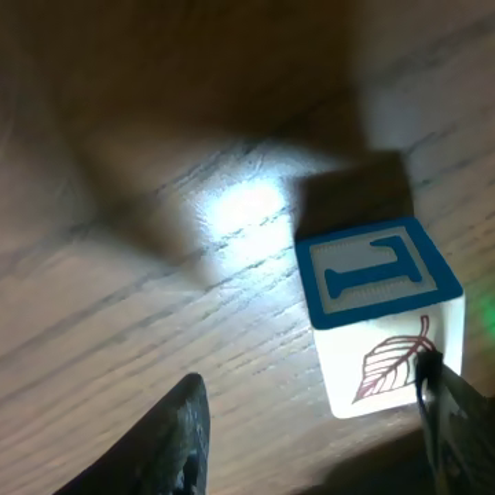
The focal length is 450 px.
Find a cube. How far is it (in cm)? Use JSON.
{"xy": [382, 288], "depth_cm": 8.8}
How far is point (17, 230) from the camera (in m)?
0.095
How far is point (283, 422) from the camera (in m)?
0.147
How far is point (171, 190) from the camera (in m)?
0.095
